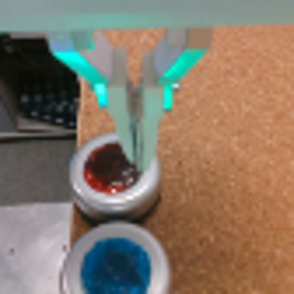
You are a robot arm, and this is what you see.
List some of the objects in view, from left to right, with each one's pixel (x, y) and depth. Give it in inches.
1. black keyboard: [50, 96]; 64.8 in
2. silver cup: [131, 204]; 9.9 in
3. silver cup: [159, 281]; 8.7 in

